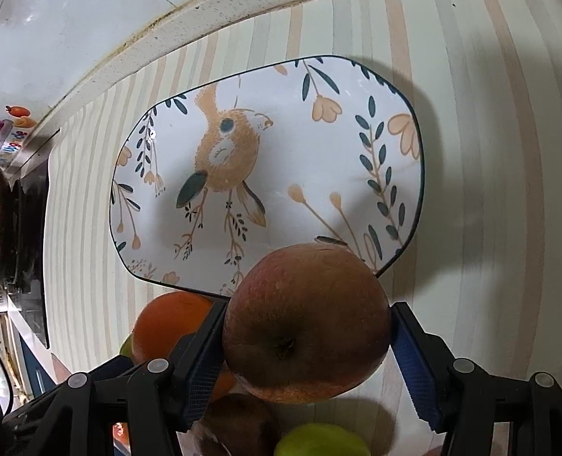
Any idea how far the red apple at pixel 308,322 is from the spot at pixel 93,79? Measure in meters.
0.445
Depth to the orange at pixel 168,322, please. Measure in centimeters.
16.6
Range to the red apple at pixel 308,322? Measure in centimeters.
8.1
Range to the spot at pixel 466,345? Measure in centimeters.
13.9
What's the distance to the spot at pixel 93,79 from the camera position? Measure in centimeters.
32.6
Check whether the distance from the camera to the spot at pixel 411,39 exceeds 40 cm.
nope
